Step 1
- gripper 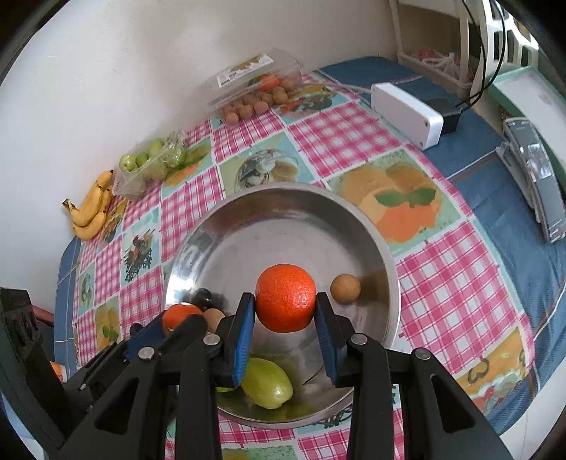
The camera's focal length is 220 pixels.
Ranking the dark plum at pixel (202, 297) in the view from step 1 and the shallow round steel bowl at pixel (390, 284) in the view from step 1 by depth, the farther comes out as the dark plum.
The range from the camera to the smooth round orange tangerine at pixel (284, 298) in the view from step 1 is 4 inches.
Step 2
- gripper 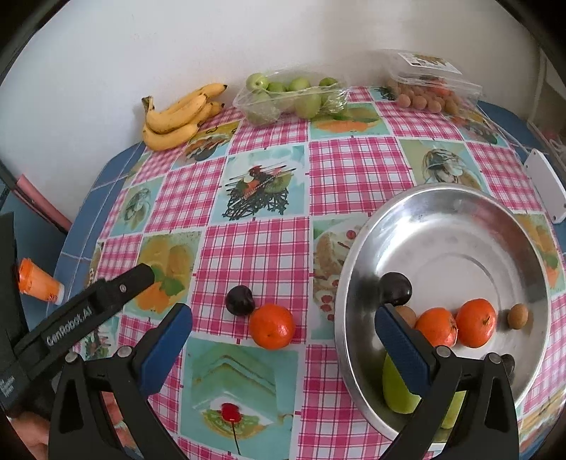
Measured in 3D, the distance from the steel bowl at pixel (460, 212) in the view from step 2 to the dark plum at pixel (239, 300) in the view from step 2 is 9 inches.
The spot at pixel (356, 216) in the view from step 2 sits 8 inches from the camera.
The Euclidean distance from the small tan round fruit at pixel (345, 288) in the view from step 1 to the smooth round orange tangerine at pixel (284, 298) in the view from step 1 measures 3 inches.
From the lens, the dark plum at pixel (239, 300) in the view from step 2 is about 7 inches away.
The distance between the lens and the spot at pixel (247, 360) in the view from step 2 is 7 inches.
